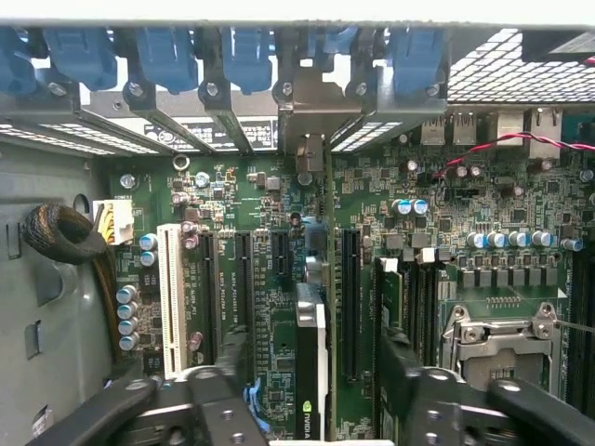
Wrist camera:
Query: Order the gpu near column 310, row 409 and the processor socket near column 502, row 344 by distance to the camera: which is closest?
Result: gpu
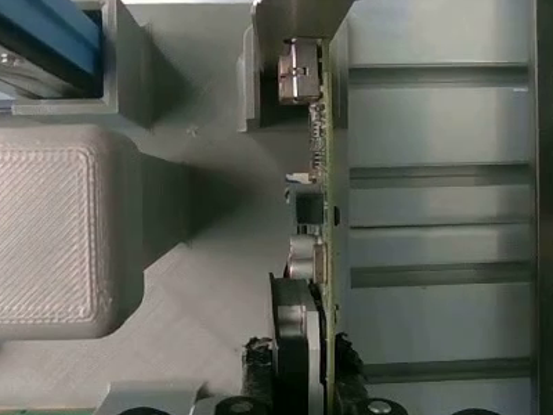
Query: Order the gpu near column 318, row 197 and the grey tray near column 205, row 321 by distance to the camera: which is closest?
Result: gpu
